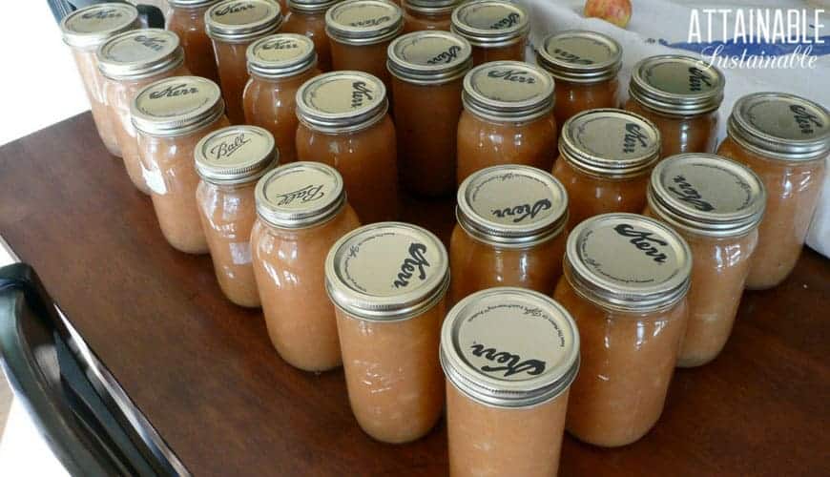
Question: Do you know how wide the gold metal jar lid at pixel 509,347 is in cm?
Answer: The gold metal jar lid at pixel 509,347: about 9.2 cm.

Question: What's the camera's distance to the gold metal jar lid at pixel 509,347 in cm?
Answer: Roughly 73.8 cm from the viewpoint.

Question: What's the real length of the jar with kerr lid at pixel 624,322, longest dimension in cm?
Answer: It's 16.7 cm long.

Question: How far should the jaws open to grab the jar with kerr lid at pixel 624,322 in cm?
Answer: Around 9.7 cm, I'd say.

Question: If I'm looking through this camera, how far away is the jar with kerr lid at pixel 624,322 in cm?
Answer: Its depth is about 77.9 cm.

